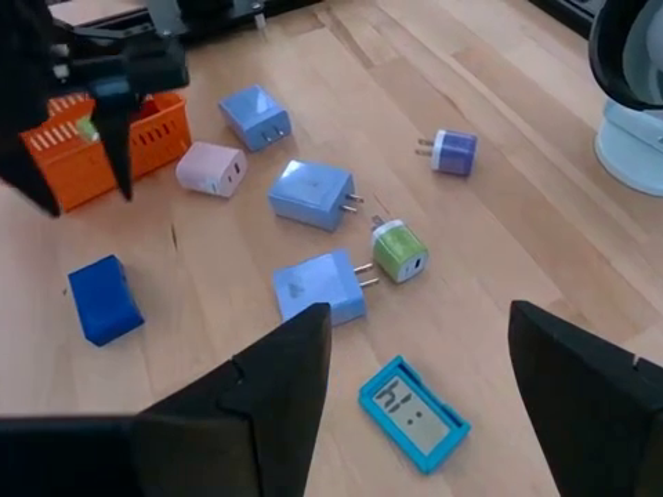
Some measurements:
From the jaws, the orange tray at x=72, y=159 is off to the left as seen in the photo.
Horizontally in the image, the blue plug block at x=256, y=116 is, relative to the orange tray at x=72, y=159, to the right.
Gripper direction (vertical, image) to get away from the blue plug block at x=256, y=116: down.
